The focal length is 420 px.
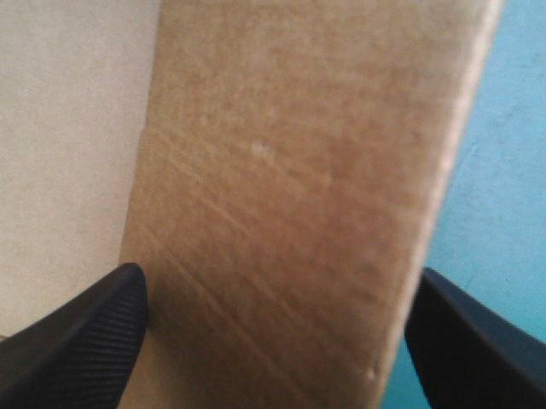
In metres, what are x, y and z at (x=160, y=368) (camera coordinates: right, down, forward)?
(-0.032, 0.053, 0.123)

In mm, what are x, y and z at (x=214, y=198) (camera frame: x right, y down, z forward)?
(-15, 3, 106)

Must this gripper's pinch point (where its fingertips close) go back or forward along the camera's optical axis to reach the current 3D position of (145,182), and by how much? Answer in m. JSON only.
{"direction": "forward", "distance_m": 0.028}

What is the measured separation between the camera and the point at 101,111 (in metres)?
0.17

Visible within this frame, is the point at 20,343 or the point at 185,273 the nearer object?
the point at 20,343

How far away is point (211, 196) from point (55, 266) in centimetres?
11.9

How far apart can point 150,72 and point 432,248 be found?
13.2cm

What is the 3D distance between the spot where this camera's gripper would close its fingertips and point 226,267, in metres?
0.03

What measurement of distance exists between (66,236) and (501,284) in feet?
0.59

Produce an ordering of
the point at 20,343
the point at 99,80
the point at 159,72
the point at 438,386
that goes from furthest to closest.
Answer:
the point at 99,80 → the point at 159,72 → the point at 438,386 → the point at 20,343

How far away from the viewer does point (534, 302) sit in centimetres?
16.7

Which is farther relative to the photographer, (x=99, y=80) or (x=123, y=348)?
(x=99, y=80)

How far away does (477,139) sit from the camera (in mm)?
160

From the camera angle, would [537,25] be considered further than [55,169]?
No

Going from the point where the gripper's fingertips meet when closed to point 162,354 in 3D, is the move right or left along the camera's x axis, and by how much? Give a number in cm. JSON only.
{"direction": "left", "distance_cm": 3.3}

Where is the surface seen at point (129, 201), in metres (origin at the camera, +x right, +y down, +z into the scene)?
(-0.060, 0.007, 0.179)

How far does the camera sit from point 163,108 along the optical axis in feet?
0.47

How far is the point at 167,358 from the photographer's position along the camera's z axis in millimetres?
120

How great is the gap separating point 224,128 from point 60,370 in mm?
61

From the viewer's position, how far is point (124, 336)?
0.11 m

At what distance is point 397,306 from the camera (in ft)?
0.21

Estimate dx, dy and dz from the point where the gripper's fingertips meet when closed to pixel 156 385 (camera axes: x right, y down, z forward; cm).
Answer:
(-3.5, 2.7, 0.2)

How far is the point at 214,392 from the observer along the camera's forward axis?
0.326ft

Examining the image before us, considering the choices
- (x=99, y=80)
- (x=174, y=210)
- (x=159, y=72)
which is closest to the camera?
(x=174, y=210)

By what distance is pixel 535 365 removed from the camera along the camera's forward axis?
7.3 cm

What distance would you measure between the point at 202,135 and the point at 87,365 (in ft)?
0.20

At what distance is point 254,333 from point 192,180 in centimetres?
4.7
